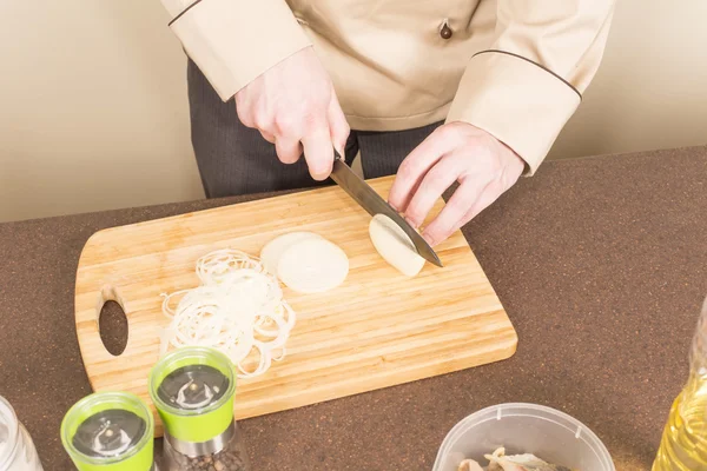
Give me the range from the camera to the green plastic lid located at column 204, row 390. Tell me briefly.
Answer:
Its depth is about 81.7 cm.
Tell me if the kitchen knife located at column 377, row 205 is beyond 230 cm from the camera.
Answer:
no
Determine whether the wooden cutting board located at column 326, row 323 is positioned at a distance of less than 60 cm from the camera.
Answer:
no
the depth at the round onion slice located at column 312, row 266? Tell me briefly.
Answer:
It's 104.3 cm away.
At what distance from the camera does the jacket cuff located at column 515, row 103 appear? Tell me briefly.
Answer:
103.7 cm.
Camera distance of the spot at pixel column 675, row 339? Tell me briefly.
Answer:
Looks like 101.0 cm.
